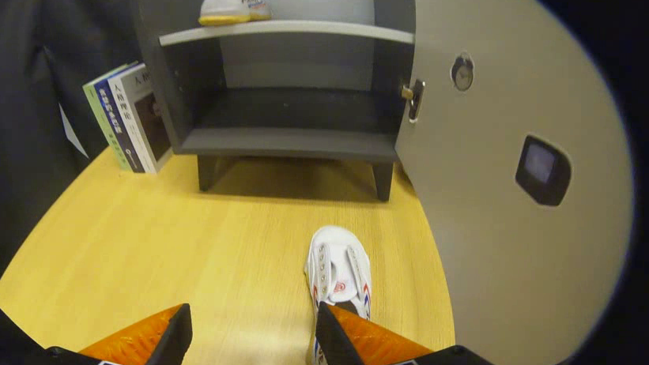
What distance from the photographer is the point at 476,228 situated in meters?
0.199

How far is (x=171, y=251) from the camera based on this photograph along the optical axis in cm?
34.7

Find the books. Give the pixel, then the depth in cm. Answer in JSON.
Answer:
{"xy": [129, 116], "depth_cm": 37.7}

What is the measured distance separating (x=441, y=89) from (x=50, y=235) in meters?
0.769

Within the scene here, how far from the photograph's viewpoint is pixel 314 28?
256 millimetres

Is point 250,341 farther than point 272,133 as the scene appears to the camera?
No

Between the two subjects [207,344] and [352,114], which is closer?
[207,344]

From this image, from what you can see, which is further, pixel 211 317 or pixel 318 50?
pixel 318 50

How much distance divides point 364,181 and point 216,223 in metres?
0.295

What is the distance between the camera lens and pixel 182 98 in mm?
347

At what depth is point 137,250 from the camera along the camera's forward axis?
1.105ft

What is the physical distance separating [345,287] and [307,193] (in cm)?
23.7

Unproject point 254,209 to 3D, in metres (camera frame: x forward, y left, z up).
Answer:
(0.433, 0.121, -0.054)

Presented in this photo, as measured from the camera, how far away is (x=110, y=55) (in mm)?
504

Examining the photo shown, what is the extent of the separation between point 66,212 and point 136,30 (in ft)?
1.666

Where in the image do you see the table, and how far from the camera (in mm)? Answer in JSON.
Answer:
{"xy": [242, 283], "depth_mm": 325}

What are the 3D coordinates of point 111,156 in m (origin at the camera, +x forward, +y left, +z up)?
(0.540, 0.580, 0.106)

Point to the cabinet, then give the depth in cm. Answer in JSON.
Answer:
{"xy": [292, 143], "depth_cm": 39.1}

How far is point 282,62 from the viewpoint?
21.17 inches

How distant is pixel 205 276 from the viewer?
325mm

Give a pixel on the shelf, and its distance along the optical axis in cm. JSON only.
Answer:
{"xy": [295, 28], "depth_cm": 25.4}
